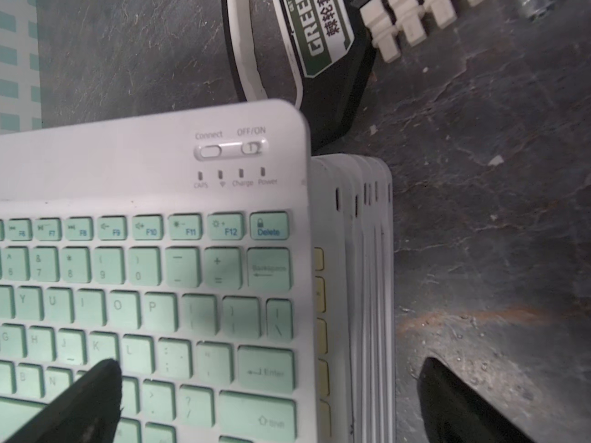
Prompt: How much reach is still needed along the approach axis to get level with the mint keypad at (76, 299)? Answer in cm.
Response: 3.5

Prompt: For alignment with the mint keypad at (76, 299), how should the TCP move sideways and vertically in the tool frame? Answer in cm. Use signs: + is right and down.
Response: [-8.1, 0.0]

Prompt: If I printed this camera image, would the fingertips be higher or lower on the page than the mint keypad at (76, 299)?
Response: lower

